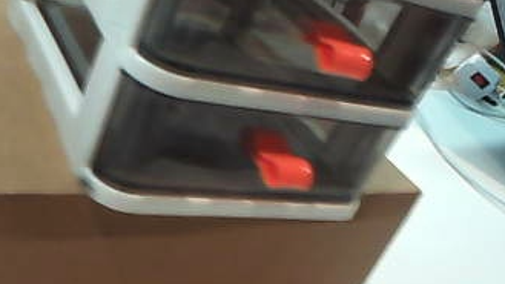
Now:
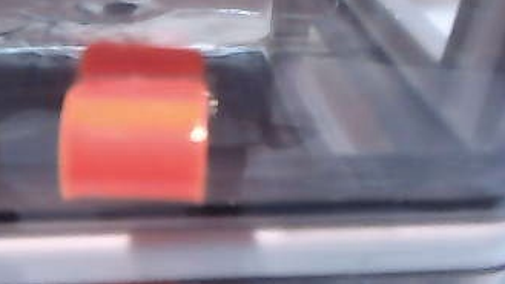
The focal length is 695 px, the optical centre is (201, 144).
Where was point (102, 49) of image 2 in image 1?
[321, 27]
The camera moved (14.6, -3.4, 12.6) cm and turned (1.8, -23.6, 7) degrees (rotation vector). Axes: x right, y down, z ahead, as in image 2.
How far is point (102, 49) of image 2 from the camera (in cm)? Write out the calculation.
In image 1: (321, 27)
Lens distortion: small
With the camera's turn undone = (321, 27) rotated by (-1.8, 23.6, -7) degrees = (639, -4)
Disparity in x = 639 - 102 = 537 px
Pixels from centre = 639 - 201 = 438 px
Depth = (focal length * move right - pixels from centre * move ahead) / disparity = (695 * 14.6 - 438 * 12.6) / 537 = (10147 - 5518.8) / 537 = 4628.2 / 537 = 8.6 cm
